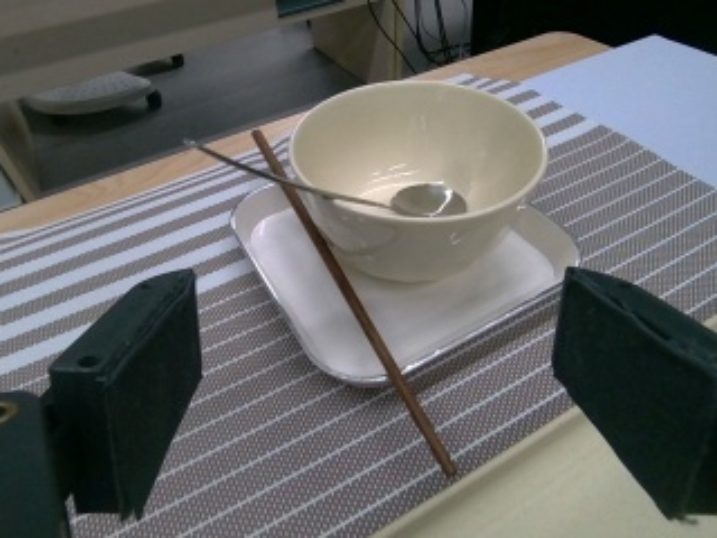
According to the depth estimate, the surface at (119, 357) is 6.5 centimeters from the camera.
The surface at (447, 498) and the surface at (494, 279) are 12.0 centimeters apart.
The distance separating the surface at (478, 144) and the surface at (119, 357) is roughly 24.4 centimeters.
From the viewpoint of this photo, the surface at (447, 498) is 17.2 centimeters away.
